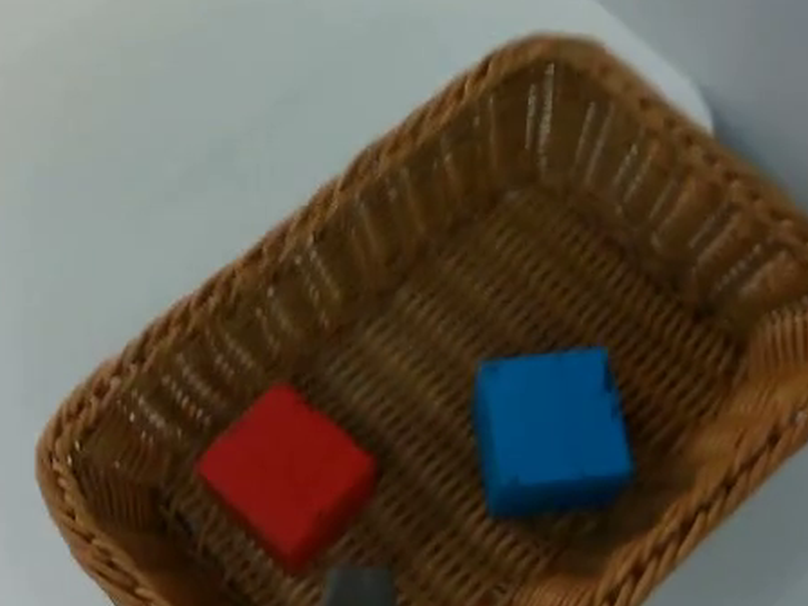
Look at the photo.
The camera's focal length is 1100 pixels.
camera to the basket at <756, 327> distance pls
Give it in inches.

18.3 inches

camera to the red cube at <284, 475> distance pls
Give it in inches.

16.1 inches

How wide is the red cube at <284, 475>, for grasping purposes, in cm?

6.0 centimetres

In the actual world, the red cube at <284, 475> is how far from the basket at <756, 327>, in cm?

21.1 centimetres

